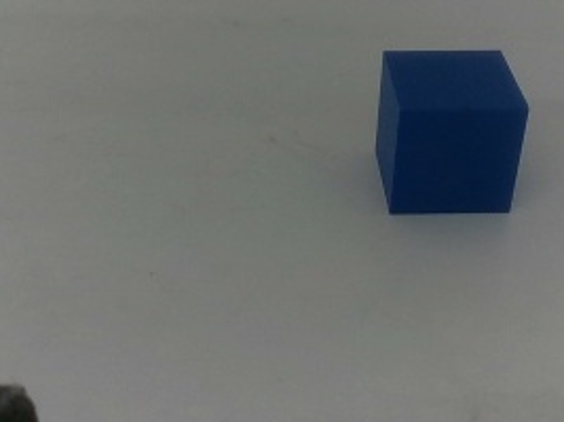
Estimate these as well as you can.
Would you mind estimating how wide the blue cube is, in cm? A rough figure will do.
6
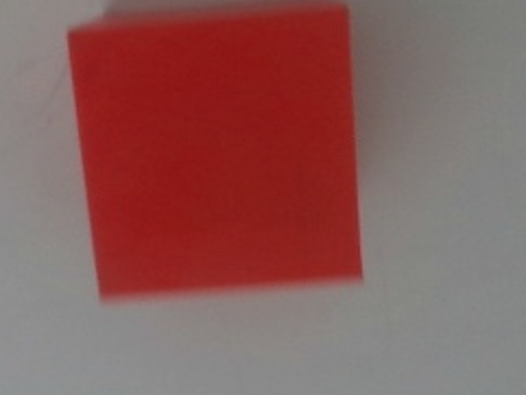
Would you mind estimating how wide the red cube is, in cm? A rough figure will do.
5
